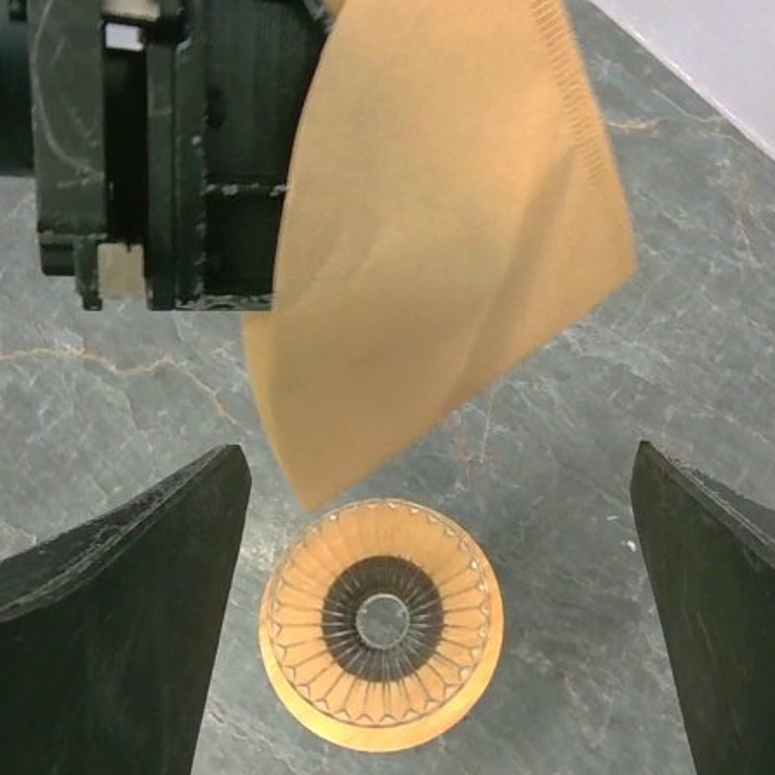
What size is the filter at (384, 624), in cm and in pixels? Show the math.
Actual span ≈ 11.7 cm
Opposite edges: (294, 715), (470, 539)
Span in the image = sqrt((470 - 294)^2 + (715 - 539)^2) = 249 px
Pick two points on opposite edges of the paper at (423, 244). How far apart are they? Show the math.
Actual span ≈ 9.8 cm
Opposite edges: (343, 1), (473, 393)
Span in the image = sqrt((473 - 343)^2 + (393 - 1)^2) = 413 px
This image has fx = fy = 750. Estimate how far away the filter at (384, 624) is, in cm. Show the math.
Depth = focal length * actual span / span in the image = 750 * 11.7 / 249 = 35.2 cm
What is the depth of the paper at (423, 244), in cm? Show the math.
Depth = focal length * actual span / span in the image = 750 * 9.8 / 413 = 17.8 cm
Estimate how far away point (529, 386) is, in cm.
58.1
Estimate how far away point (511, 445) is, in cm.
56.1
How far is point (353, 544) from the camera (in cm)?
37.9
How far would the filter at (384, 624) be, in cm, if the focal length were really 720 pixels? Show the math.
Depth = focal length * actual span / span in the image = 720 * 11.7 / 249 = 33.8 cm
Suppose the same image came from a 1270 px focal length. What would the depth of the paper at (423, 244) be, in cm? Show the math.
Depth = focal length * actual span / span in the image = 1270 * 9.8 / 413 = 30.1 cm
